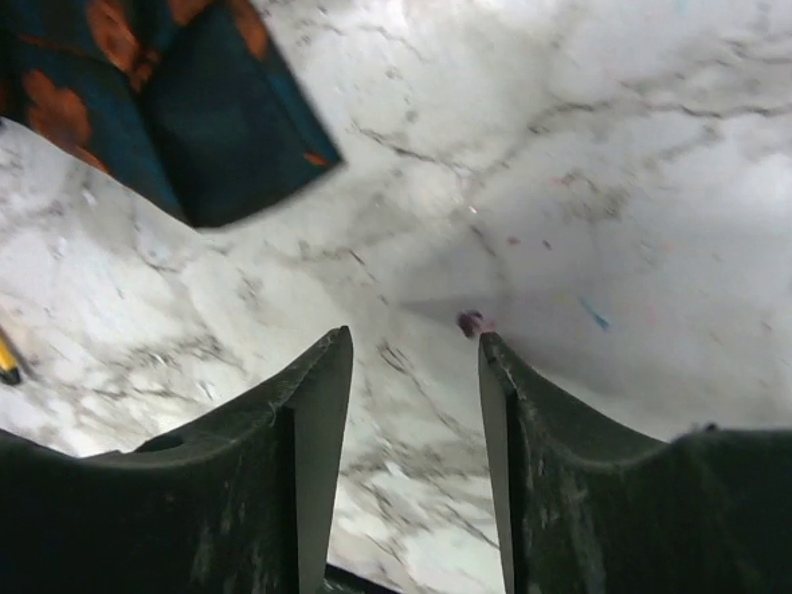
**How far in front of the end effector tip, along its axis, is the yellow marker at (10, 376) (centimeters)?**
about 7.3 cm

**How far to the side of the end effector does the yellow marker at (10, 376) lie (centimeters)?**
24.4 cm left

